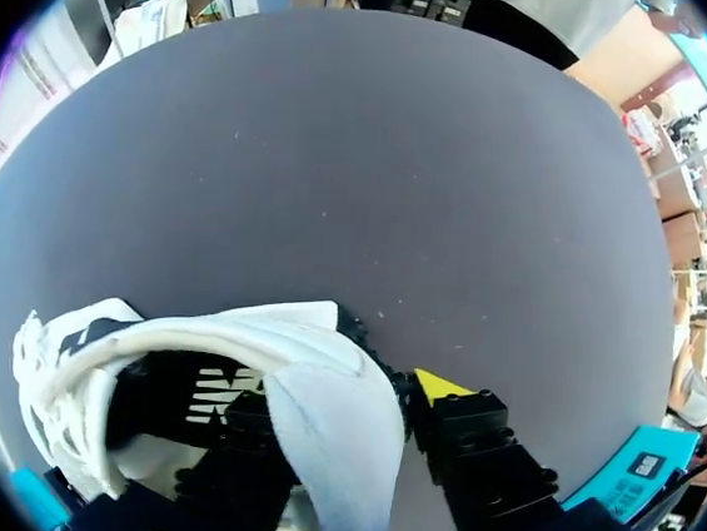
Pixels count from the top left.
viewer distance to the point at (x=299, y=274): 15.4 cm.
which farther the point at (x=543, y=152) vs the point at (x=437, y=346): The point at (x=543, y=152).
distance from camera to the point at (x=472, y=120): 19.6 cm.
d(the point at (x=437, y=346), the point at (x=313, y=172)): 13.9 cm.
